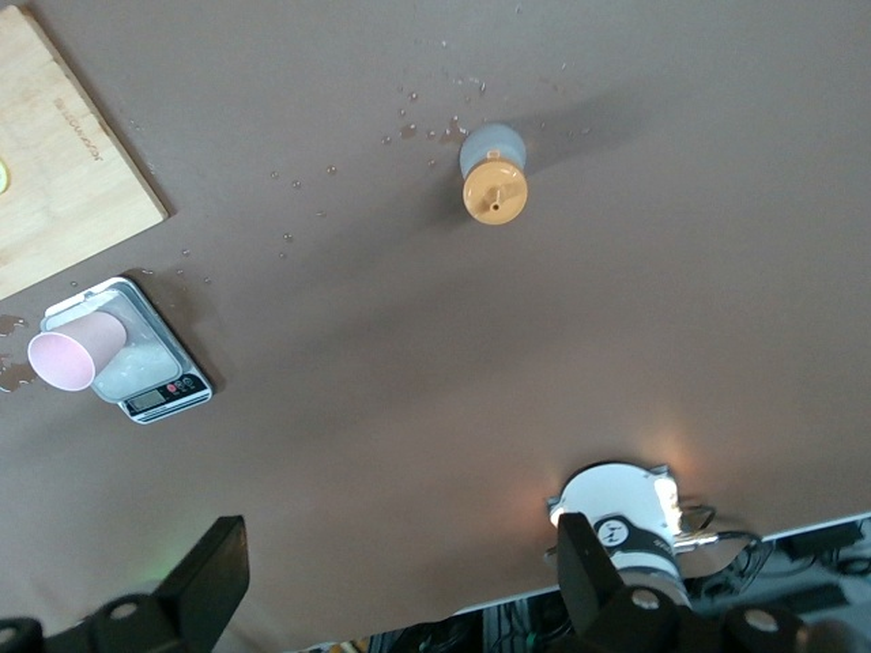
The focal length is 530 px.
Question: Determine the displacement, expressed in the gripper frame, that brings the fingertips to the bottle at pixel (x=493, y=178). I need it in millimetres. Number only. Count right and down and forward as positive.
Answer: (58, -150, 285)

